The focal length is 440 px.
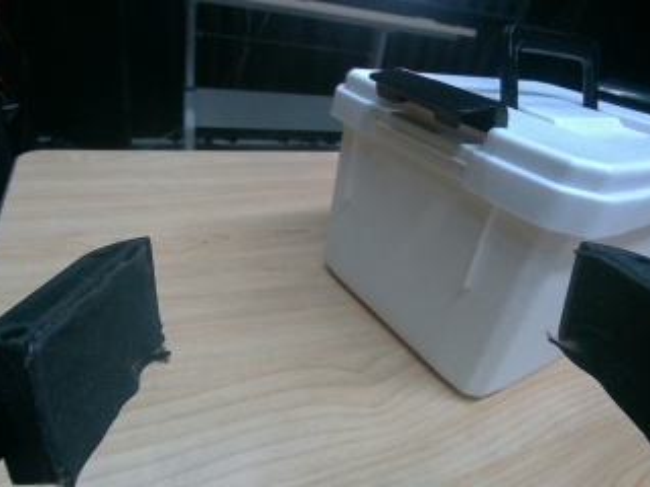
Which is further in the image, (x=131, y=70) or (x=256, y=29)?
(x=256, y=29)

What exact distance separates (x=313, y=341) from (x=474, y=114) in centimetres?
15.8

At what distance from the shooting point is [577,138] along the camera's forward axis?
0.209 meters

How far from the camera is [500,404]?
0.253 metres

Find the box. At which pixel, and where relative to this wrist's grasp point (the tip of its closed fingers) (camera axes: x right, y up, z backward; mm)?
(516,214), offset (73, 20, -74)

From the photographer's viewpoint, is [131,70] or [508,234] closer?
[508,234]

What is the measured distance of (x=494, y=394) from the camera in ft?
0.848

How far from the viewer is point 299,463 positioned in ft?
0.660

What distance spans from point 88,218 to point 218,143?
4.982 feet

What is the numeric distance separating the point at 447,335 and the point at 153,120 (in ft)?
5.437

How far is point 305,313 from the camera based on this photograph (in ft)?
0.970

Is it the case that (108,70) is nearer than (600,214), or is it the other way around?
(600,214)

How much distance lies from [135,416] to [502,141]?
0.212 metres

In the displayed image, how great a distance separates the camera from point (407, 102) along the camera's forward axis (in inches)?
9.41

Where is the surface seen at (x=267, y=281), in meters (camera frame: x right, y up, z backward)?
(-0.042, -0.027, -0.320)

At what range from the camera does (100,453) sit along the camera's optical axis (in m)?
0.190

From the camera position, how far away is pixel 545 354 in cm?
26.4

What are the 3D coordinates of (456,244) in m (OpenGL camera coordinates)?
(0.067, -0.001, -0.228)
